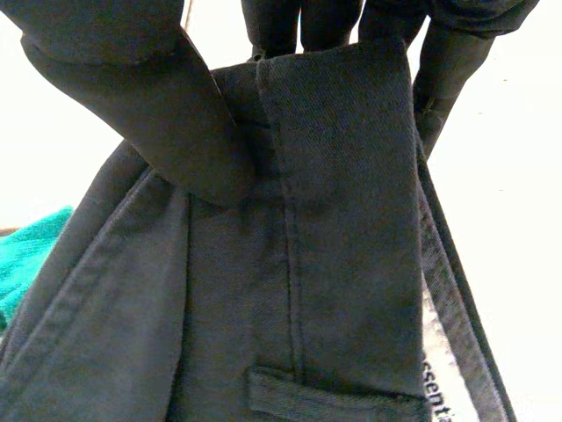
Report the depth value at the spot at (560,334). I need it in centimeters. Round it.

53

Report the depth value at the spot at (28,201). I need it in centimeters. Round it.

59

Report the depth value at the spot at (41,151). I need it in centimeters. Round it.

59

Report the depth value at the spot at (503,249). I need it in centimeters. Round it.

57

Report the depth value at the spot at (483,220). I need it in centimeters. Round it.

59

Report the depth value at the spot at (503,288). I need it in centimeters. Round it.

57

